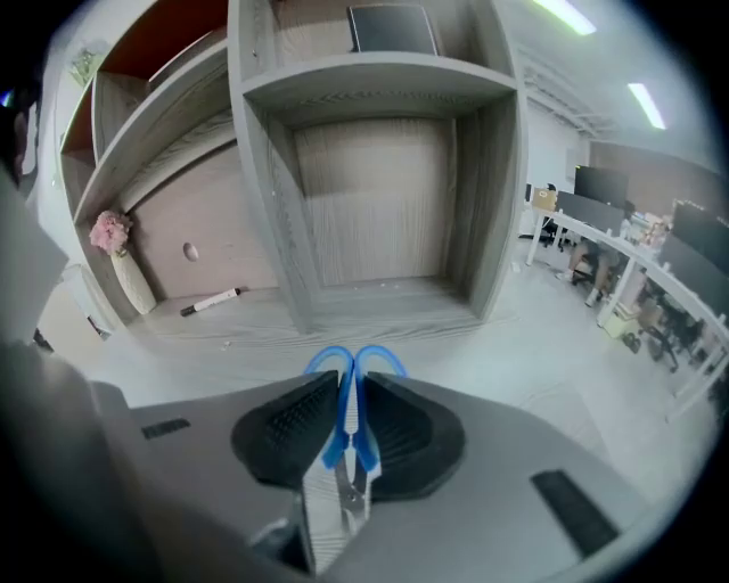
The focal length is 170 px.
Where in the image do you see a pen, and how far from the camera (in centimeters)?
x=211, y=301, 30.3 centimetres
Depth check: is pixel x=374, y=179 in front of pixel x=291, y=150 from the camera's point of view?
no
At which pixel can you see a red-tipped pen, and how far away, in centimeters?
not in frame
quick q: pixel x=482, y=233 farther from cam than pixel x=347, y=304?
no
